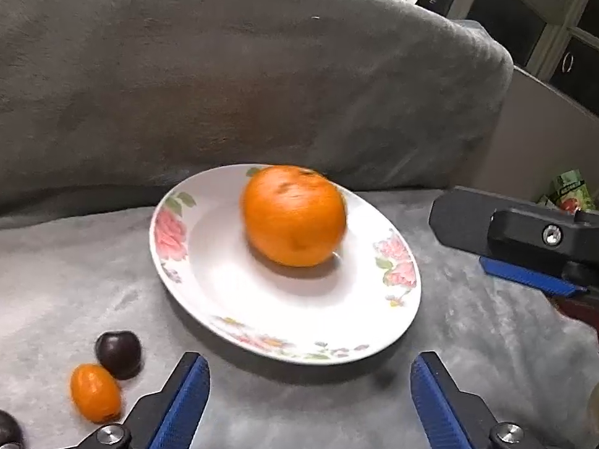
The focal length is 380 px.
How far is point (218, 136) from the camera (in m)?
0.26
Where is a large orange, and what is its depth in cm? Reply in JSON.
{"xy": [292, 207], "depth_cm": 22.8}
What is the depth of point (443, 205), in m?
0.11
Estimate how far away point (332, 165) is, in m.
0.34
